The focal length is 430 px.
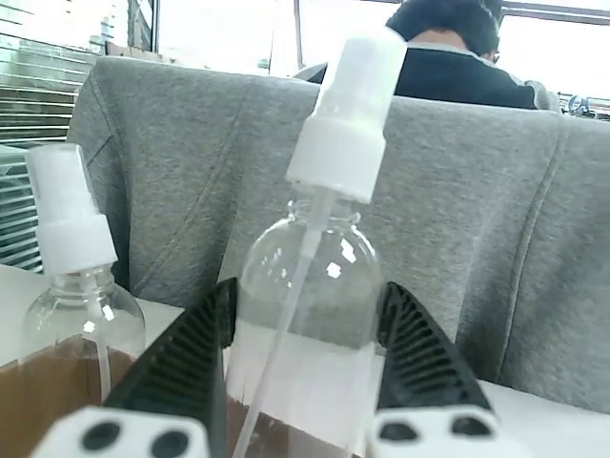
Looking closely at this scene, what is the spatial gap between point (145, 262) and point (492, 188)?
0.290 m

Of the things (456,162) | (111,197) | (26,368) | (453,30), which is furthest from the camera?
(453,30)

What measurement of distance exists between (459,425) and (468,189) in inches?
8.96

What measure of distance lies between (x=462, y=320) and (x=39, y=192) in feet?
0.946

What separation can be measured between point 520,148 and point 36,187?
0.861 feet

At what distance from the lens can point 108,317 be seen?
0.520 ft

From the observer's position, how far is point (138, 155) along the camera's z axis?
1.170 ft

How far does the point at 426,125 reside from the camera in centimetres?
27.7

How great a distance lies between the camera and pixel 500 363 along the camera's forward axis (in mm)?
326

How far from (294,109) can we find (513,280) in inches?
7.72

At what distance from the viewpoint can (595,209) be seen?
0.925 ft

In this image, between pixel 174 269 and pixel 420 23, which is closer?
pixel 174 269

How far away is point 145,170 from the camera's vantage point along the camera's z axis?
0.356 meters

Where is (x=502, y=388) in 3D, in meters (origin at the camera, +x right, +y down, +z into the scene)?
(0.137, 0.115, 0.312)

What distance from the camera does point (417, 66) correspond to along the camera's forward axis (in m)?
0.619

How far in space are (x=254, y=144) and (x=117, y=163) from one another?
0.155 meters

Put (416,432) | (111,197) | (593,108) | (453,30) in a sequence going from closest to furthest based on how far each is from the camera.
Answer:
1. (416,432)
2. (111,197)
3. (453,30)
4. (593,108)

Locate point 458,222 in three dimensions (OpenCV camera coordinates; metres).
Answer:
(0.098, -0.004, 0.289)

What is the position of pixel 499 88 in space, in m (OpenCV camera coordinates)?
(0.257, -0.194, 0.595)

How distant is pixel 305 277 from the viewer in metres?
0.115

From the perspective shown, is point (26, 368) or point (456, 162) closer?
point (26, 368)

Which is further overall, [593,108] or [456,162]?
[593,108]

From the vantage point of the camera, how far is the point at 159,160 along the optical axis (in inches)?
13.67
